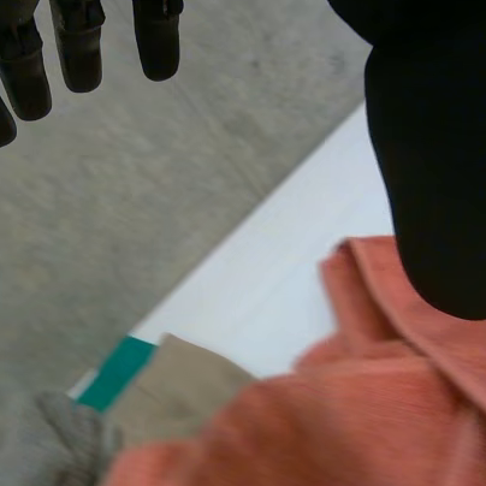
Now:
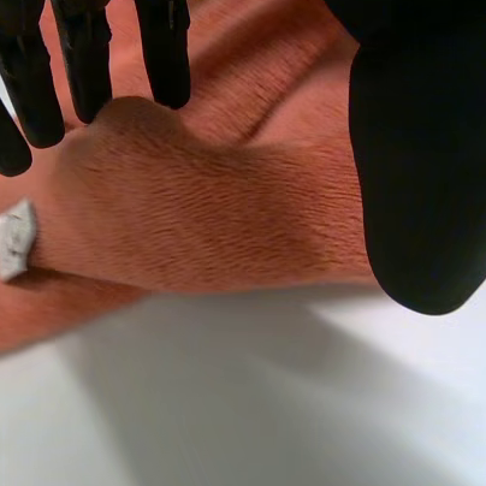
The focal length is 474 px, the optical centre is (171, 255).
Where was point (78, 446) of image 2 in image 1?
out of view
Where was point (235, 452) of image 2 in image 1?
out of view
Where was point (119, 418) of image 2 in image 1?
out of view
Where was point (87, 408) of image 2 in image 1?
out of view
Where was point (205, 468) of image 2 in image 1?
out of view
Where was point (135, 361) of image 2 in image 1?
out of view
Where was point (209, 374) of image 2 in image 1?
out of view
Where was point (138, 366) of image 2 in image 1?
out of view
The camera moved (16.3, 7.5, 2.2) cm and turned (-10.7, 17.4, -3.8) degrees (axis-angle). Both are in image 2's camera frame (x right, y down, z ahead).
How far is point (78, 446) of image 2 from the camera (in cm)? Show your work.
Match in image 1: out of view, so can't triangulate
Estimated depth ≈ 19.0 cm
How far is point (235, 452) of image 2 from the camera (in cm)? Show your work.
Match in image 1: out of view, so can't triangulate
Estimated depth ≈ 17.1 cm
